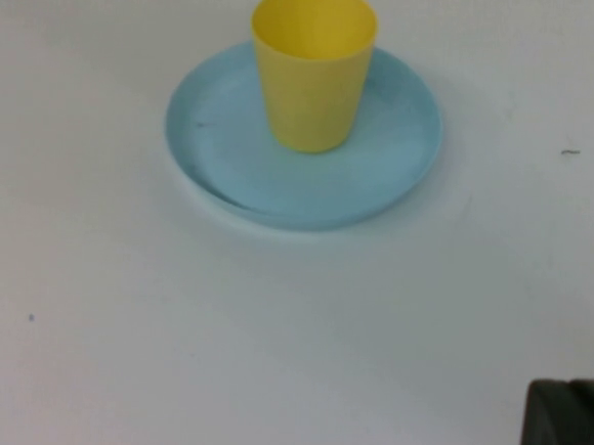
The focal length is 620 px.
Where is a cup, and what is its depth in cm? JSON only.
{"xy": [312, 43], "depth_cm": 41.1}
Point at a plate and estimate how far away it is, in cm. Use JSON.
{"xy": [279, 186], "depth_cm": 39.9}
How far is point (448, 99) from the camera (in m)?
0.448
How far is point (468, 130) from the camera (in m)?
0.430
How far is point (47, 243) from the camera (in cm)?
37.5
